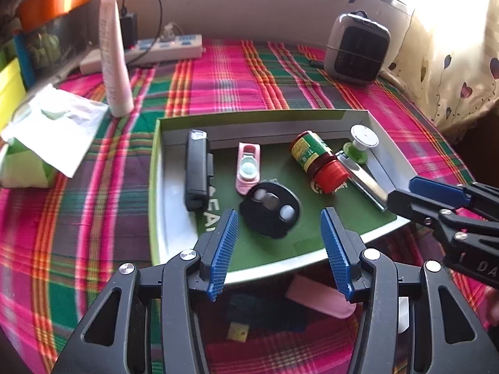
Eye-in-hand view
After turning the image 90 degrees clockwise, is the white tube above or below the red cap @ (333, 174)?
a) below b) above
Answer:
b)
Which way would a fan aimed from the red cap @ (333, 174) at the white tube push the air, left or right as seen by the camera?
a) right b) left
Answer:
b)
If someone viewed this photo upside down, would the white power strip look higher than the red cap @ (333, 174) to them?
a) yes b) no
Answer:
b)
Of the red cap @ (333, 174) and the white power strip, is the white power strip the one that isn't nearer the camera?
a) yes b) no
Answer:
a)
